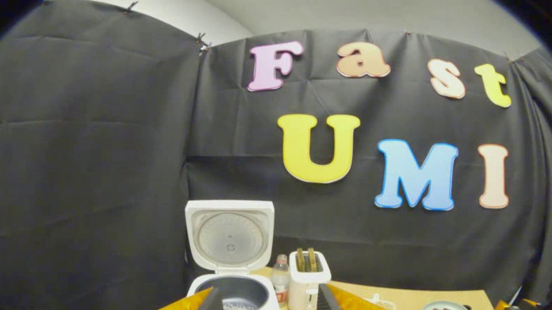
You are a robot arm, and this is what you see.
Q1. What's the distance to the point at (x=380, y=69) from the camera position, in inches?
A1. 36.6 in

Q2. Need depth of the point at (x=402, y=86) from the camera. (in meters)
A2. 0.887 m

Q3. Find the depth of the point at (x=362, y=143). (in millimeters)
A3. 932 mm

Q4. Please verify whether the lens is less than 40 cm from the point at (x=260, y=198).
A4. No

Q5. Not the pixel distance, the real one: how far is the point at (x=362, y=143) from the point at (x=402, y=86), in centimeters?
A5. 39.3 cm

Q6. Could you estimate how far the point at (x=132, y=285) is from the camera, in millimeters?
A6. 735 mm

